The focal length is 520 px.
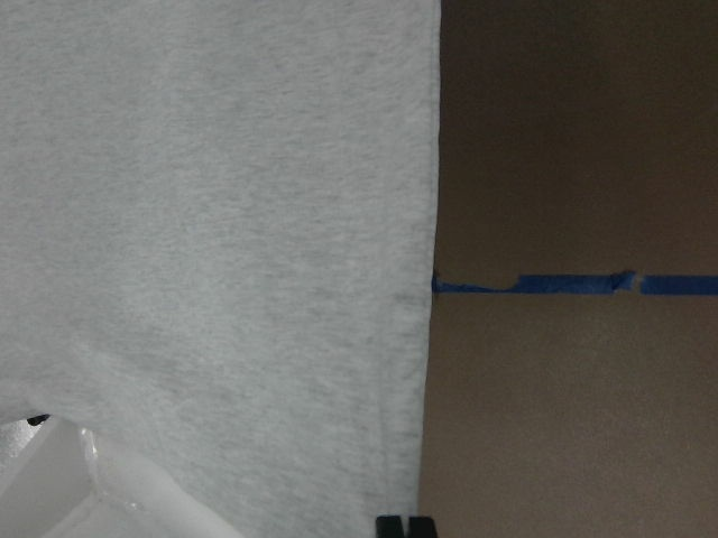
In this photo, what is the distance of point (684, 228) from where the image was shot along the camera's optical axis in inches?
9.97

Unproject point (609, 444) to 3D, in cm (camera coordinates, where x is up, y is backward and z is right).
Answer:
(-9.6, -28.1, 13.5)

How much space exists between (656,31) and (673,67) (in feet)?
0.060

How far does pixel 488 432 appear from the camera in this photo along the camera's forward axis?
294mm

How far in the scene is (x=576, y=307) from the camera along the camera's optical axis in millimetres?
271

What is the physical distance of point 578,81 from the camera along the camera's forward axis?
0.823 ft

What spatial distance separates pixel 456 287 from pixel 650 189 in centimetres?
10.6

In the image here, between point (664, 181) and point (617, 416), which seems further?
point (617, 416)

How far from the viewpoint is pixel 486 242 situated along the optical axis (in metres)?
0.275

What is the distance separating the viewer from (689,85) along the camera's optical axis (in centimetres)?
24.1

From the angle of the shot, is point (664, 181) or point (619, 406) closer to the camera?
point (664, 181)

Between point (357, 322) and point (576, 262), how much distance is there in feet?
0.411

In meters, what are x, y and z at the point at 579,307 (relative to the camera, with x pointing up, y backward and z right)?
(-0.021, -0.271, 0.114)

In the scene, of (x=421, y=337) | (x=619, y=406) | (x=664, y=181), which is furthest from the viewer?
(x=619, y=406)

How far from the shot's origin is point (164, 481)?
24.4cm

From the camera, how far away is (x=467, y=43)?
0.846 feet

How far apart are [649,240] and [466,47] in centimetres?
13.2

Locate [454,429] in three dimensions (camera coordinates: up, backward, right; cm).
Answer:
(-9.4, -29.9, 5.4)

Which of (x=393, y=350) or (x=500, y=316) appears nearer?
(x=393, y=350)

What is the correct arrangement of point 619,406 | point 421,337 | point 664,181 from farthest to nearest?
point 619,406 → point 664,181 → point 421,337

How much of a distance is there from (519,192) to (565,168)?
2.5 centimetres

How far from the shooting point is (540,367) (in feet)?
0.922

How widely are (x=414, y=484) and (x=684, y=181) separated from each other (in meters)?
0.194
